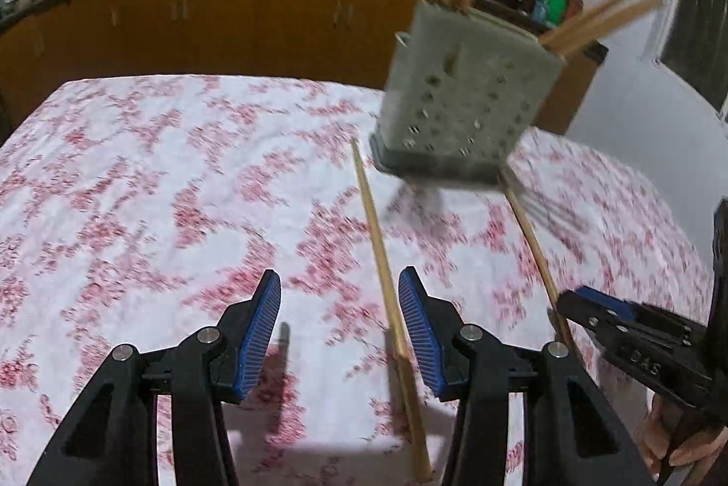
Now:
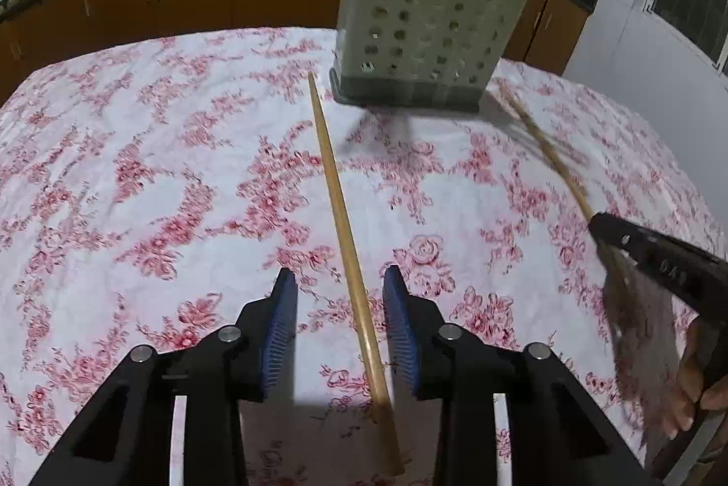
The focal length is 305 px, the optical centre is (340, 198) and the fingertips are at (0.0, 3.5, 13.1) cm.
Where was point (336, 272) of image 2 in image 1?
[382, 325]
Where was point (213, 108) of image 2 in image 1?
[265, 163]
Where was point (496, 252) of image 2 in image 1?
[505, 311]
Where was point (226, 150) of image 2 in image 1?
[283, 209]
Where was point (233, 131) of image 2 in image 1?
[287, 190]
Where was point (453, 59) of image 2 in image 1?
[482, 139]
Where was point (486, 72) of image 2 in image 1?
[507, 149]
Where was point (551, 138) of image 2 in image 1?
[556, 206]
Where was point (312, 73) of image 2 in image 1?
[354, 137]
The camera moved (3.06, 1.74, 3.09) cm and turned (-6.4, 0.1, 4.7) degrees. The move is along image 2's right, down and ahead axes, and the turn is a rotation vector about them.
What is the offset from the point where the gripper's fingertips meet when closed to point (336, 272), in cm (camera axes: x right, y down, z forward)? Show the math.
Match in image 1: (382, 325)
Lens distortion: too large to triangulate
Depth by eye ≈ 13.7 cm
Right of the camera = (x - centre x) × depth / focal length = (336 - 340) × 13.7 / 305 = -0.2 cm
Down from the camera = (y - centre y) × depth / focal length = (272 - 198) × 13.7 / 305 = 3.3 cm
Offset = (right, down, depth) - fingertips = (-0.2, 3.3, 13.7) - (0.0, 3.5, 13.1) = (-0.2, -0.2, 0.6) cm
Between the fingers? maybe
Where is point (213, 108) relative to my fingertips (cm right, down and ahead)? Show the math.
Match in image 1: (265, 163)
Lens distortion: too large to triangulate
Depth by eye ≈ 20.5 cm
Right of the camera ≈ -9.4 cm
Down from the camera ≈ -6.7 cm
Offset = (right, down, depth) - fingertips = (-9.4, -6.7, 20.5) - (0.0, 3.5, 13.1) = (-9.4, -10.2, 7.4) cm
Between the fingers? no
